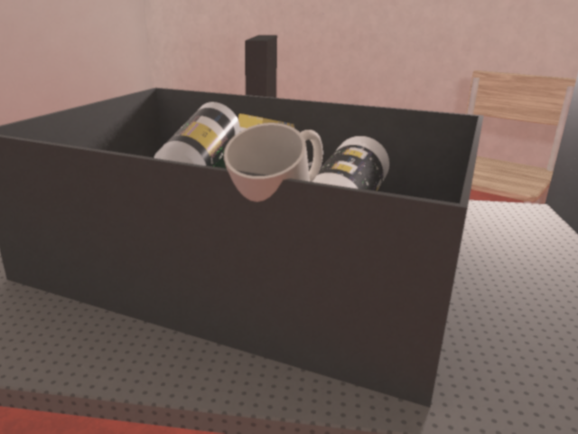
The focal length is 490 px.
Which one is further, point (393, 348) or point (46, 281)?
point (46, 281)

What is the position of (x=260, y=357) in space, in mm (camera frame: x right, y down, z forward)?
(-33, 162, 565)

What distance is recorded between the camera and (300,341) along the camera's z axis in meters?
0.536

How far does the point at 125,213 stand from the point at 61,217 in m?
0.107

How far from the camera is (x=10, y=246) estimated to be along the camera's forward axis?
0.667m

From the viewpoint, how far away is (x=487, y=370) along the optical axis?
0.560 metres

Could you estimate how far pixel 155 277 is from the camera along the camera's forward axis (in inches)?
22.93

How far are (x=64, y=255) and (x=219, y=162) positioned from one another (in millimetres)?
238

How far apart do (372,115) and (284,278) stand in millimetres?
404

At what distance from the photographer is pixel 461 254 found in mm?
814

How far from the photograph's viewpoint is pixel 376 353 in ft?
1.656

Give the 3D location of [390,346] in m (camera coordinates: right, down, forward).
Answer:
(0.101, 0.130, 0.495)

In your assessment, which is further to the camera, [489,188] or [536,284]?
[489,188]

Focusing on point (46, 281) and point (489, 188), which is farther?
point (489, 188)

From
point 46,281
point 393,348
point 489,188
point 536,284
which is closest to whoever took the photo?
point 393,348

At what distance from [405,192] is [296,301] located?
15.61 inches

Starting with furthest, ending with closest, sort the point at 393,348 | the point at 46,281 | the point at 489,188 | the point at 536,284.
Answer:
the point at 489,188
the point at 536,284
the point at 46,281
the point at 393,348

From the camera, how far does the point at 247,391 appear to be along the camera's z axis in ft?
1.687

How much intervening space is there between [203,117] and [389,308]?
1.115 feet

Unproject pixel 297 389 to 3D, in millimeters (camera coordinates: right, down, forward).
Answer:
(9, 183, 521)

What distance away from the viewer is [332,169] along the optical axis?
664mm

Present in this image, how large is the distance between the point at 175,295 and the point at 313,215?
0.707ft

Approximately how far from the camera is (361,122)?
82.3cm
